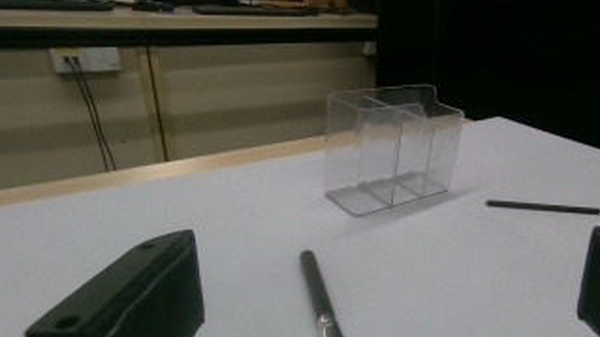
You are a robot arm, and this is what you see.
Q1. To blur out the organizer at (392, 132) for privacy, which half of the image should I blur, left or right?
A1. right

Q2. If the organizer at (392, 132) were pushed a little toward the right edge of the frame, would it get farther from the centre?
A2. yes

